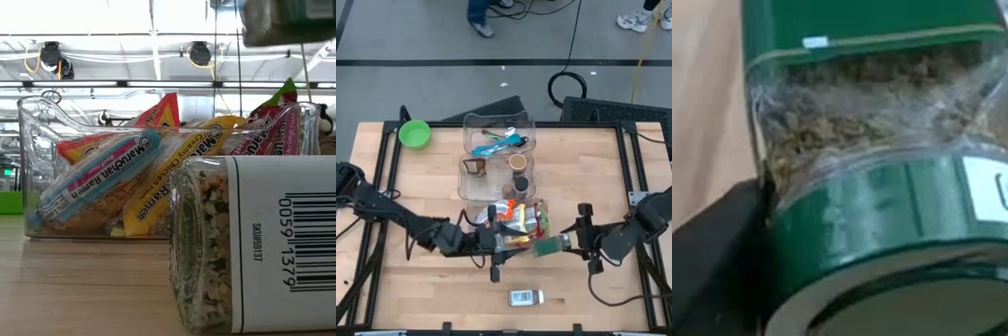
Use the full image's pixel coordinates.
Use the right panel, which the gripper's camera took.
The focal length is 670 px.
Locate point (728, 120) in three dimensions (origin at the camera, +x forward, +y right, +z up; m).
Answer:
(0.316, -0.053, 0.023)

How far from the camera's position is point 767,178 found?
0.316ft

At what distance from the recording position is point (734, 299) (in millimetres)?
81

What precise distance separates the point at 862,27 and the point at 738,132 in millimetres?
220

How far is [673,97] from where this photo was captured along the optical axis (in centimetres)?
31.6

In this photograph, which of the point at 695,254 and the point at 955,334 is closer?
the point at 695,254

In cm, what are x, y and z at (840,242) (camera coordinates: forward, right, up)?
(8.2, 0.0, -0.9)

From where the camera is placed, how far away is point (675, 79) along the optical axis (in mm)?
321

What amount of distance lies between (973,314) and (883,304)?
0.014 meters

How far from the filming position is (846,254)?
8.1 cm

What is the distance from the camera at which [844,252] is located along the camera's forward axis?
0.081 m

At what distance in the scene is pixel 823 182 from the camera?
0.285ft

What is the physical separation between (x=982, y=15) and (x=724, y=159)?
0.221m

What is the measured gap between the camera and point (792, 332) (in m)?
0.092

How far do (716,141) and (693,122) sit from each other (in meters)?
0.014

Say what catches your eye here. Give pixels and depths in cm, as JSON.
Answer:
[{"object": "green-labelled spice jar", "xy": [877, 29], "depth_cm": 10.0}]
